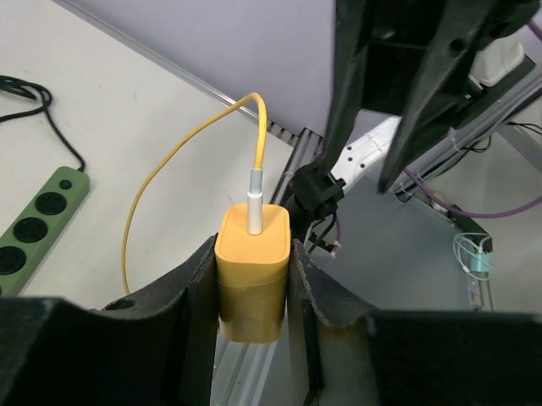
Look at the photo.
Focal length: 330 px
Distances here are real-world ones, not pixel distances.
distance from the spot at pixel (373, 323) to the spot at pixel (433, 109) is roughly 18.4 centimetres
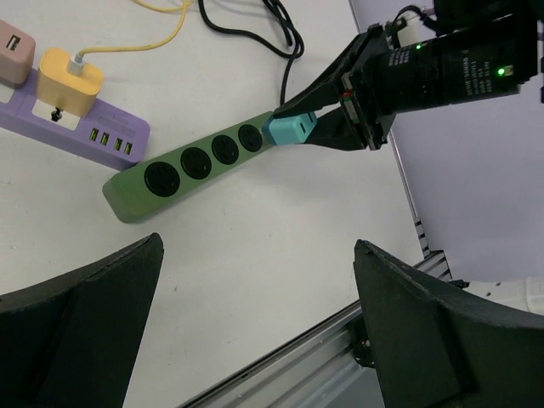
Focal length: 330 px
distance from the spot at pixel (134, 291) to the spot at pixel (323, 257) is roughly 40.9 centimetres
